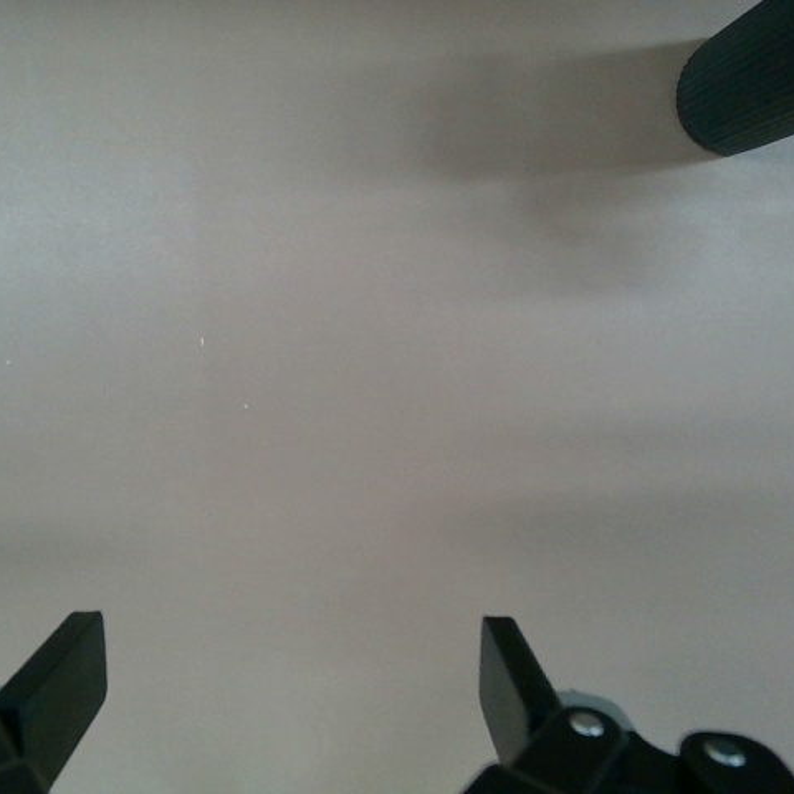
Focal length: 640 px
end effector lateral offset to the dark ribbed cylinder at <784, 70>: right: 28.0 centimetres
Image up/down needed from the gripper's centerline for the dark ribbed cylinder at <784, 70>: up
